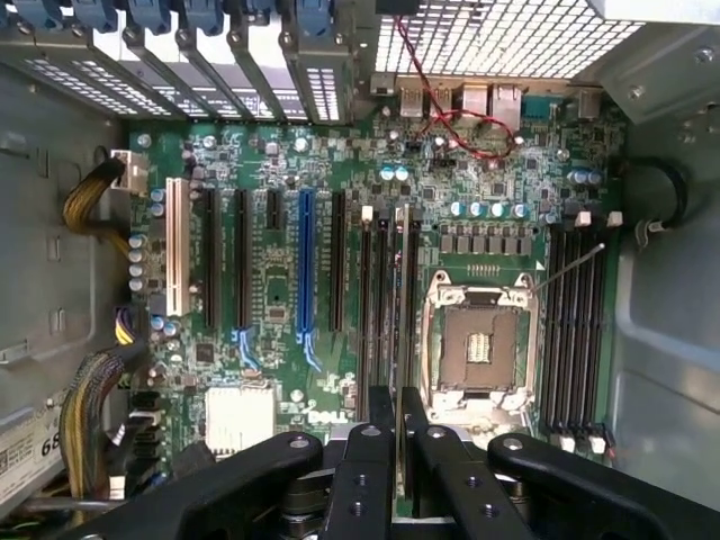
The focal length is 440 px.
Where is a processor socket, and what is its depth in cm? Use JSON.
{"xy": [479, 343], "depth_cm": 29.5}
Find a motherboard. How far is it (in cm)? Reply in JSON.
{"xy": [270, 304], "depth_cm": 29.3}
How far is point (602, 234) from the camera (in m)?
0.288
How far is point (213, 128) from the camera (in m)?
0.284
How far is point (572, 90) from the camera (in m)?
0.261
